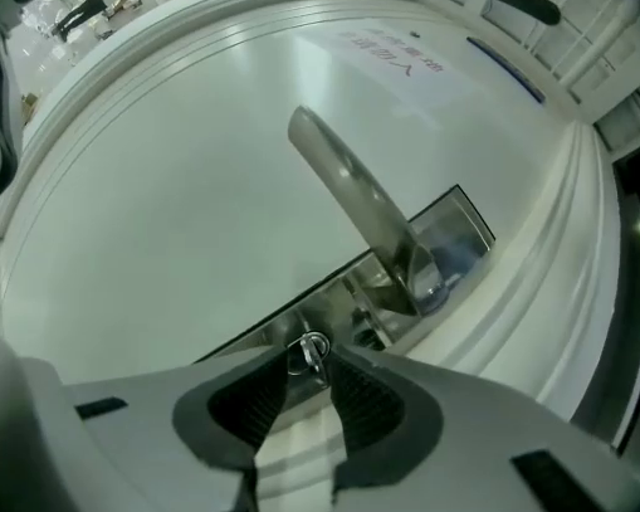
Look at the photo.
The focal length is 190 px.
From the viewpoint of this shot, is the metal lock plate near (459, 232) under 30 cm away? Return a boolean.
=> True
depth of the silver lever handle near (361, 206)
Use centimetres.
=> 9.2 cm.
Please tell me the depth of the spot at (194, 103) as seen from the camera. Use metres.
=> 0.183 m.
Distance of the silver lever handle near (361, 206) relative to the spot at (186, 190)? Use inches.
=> 6.6 in.
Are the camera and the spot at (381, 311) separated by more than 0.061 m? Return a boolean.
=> True
